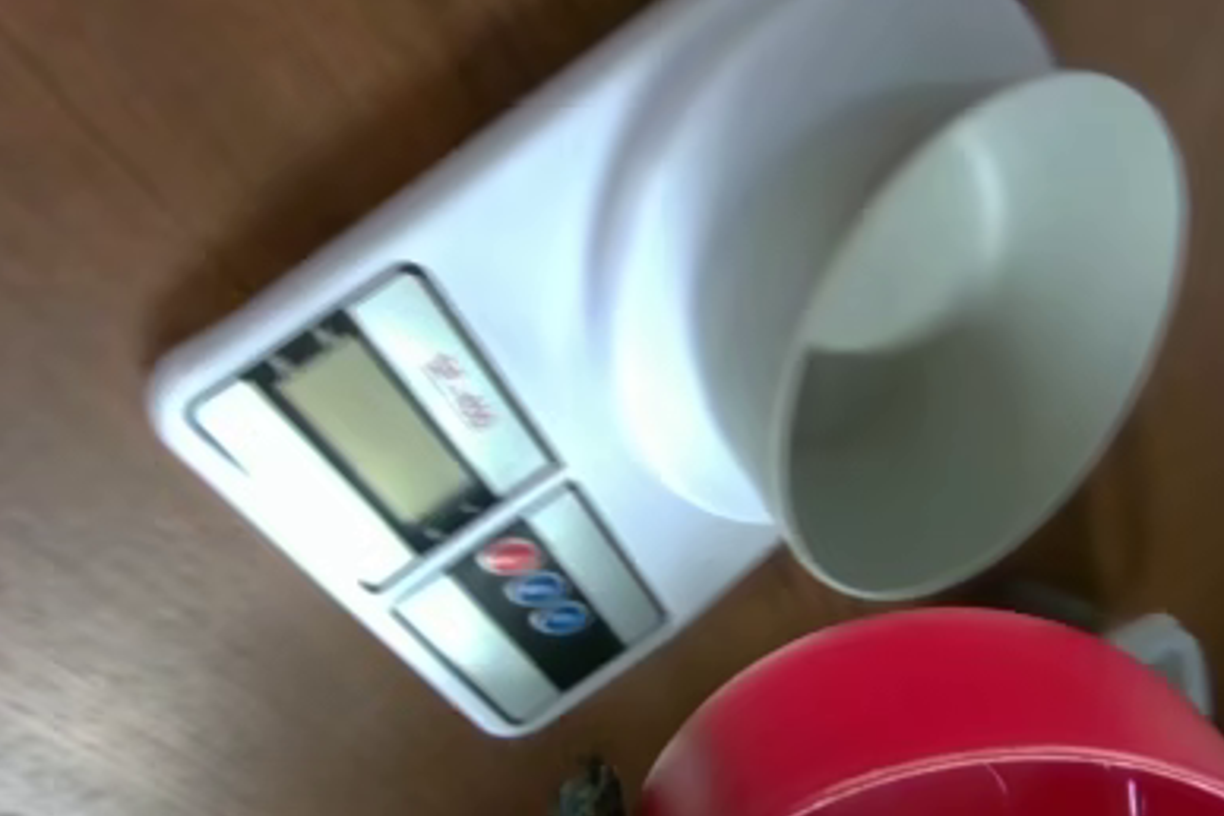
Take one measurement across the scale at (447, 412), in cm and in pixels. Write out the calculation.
True size ≈ 21.5 cm
Edge pixels: (311, 574), (1045, 45)
Size in the image = √((1045 - 311)² + (574 - 45)²) = 905 px
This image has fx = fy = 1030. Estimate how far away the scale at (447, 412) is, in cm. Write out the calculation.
Depth = focal length × true size / size in the image = 1030 × 21.5 / 905 = 24.5 cm
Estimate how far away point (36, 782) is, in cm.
24.0
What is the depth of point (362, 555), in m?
0.24
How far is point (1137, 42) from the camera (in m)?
0.33
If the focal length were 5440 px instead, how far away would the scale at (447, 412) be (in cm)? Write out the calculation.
Depth = focal length × true size / size in the image = 5440 × 21.5 / 905 = 129.2 cm
